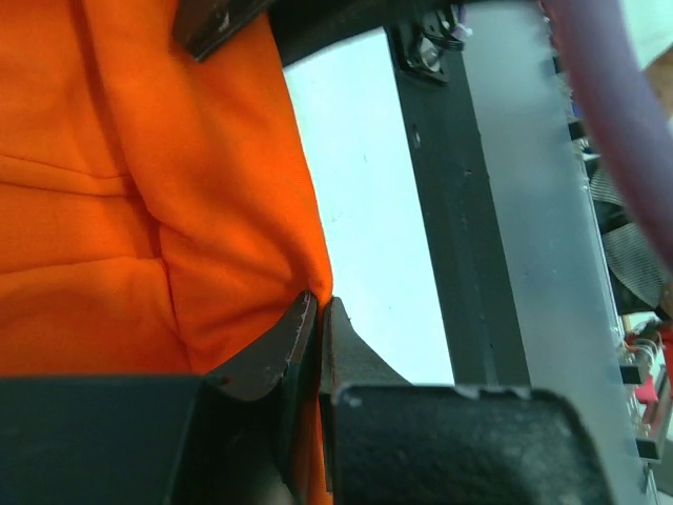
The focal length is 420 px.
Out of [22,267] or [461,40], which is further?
[461,40]

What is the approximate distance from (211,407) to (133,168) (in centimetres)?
13.5

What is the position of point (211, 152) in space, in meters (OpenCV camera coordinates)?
(-0.042, -0.036, 0.140)

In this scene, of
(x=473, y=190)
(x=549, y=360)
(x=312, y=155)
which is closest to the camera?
(x=312, y=155)

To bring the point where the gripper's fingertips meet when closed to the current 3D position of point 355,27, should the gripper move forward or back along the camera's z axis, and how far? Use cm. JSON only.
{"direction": "back", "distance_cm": 2.3}

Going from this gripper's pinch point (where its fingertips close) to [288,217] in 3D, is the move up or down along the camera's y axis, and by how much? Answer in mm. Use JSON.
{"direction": "up", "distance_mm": 30}

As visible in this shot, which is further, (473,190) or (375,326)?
(473,190)

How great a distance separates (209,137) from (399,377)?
0.336ft

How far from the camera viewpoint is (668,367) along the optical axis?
2.681 ft

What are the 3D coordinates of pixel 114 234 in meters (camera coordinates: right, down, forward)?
(-0.080, -0.008, 0.148)

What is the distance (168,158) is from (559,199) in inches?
23.10

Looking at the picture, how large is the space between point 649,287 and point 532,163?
1.745 feet

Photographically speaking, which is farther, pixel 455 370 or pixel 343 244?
pixel 455 370

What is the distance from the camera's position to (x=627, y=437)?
0.65m

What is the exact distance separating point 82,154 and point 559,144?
0.68 metres

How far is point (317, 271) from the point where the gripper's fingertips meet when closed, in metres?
0.02

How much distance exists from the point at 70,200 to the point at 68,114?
0.102 feet

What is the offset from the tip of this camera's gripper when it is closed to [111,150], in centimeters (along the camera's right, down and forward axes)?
(-7.7, -5.6, 0.1)

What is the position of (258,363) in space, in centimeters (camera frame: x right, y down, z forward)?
(-1.6, 2.2, 8.5)

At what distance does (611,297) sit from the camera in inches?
29.14

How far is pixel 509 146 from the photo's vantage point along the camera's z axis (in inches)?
18.71

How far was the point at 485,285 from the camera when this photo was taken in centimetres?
36.9

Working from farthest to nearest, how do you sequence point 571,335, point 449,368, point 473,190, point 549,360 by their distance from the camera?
1. point 571,335
2. point 549,360
3. point 473,190
4. point 449,368

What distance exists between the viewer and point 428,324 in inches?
11.61

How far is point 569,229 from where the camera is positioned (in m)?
0.60

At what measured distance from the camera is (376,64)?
11.96 inches

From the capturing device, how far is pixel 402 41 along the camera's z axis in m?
0.33
